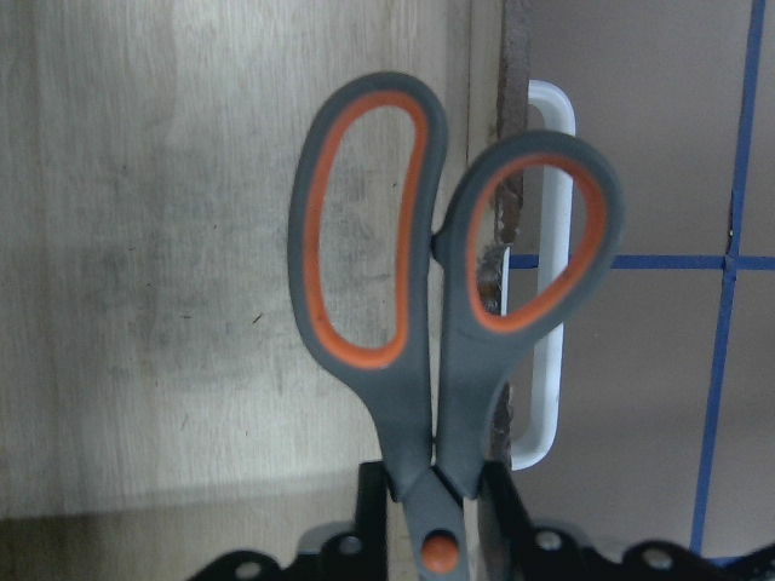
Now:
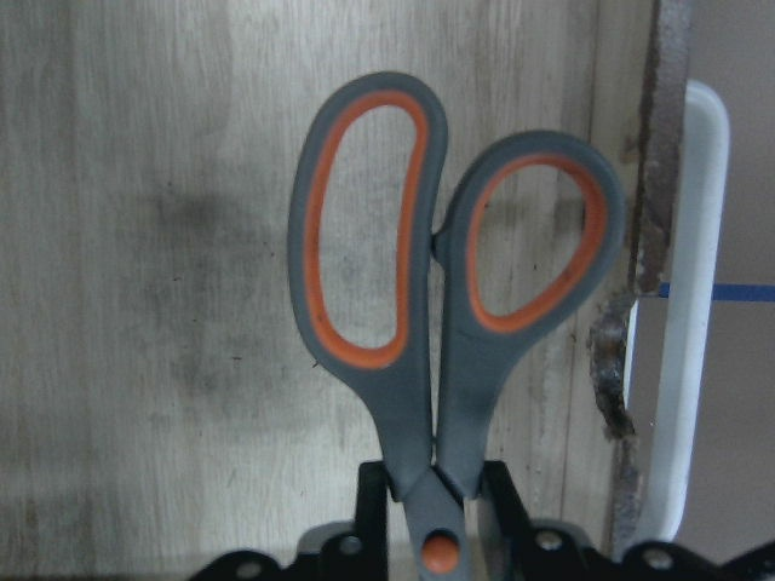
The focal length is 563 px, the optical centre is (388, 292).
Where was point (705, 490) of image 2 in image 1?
[599, 433]
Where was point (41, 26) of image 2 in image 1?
[7, 31]
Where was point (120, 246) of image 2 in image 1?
[81, 221]
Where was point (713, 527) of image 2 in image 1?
[608, 465]
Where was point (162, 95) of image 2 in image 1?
[116, 91]
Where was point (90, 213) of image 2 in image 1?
[53, 193]
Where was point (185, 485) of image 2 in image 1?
[144, 430]
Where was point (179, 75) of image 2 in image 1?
[131, 75]
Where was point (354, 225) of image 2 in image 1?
[284, 201]
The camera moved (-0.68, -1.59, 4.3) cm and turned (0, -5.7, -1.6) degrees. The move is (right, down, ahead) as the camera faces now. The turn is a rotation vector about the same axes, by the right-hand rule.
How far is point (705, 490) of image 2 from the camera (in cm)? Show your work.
In image 1: (599, 433)
Lens distortion: small
Corrected for the turn = (599, 433) rotated by (0, 5.7, 1.6) degrees = (661, 446)
Disparity in x = 661 - 705 = -44 px
Pixels from centre = 661 - 388 = 273 px
Depth = (focal length * move right - pixels from centre * move ahead) / disparity = (563 * (-0.68) - 273 * 4.3) / (-44) = (-382.84 - 1173.9) / (-44) = -1556.74 / (-44) = 35.4 cm
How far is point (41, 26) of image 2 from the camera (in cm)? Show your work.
In image 1: (7, 31)
Lens distortion: small
Corrected for the turn = (7, 31) rotated by (0, 5.7, 1.6) degrees = (91, 37)
Disparity in x = 91 - 41 = 50 px
Pixels from centre = 91 - 388 = -297 px
Depth = (focal length * move right - pixels from centre * move ahead) / disparity = (563 * (-0.68) - (-297) * 4.3) / 50 = (-382.84 - (-1277.1)) / 50 = 894.26 / 50 = 17.9 cm
